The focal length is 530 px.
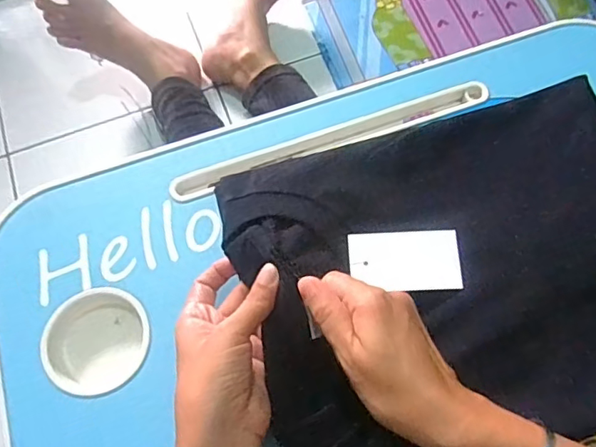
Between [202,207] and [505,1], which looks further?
[505,1]

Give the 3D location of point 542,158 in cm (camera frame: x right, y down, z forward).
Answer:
(19.3, -5.1, 40.6)

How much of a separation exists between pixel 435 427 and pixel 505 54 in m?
0.34

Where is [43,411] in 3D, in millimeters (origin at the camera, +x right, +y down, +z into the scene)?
(-178, 134, 386)

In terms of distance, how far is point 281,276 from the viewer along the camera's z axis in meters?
0.35

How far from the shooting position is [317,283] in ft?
1.09

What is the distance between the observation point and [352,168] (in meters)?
0.41

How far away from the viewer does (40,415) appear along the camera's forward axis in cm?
38.5

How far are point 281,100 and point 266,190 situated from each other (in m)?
0.35

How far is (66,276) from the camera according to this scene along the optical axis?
0.43 m

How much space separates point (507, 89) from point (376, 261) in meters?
0.21

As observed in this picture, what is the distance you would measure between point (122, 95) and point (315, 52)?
0.29 meters

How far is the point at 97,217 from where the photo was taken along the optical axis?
0.45m

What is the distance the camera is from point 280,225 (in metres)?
0.37

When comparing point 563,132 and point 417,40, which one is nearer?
point 563,132

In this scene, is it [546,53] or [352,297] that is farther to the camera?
[546,53]

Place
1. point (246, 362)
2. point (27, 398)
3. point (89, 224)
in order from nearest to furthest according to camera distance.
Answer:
1. point (246, 362)
2. point (27, 398)
3. point (89, 224)

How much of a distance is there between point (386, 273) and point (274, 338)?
0.09 metres

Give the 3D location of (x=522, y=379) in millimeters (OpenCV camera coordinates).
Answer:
(163, 113, 367)

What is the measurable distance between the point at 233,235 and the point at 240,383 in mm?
108

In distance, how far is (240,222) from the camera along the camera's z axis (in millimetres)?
379

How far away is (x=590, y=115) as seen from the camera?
0.42 metres

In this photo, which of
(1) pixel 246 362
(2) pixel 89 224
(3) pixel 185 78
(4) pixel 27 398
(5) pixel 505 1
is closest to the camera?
(1) pixel 246 362
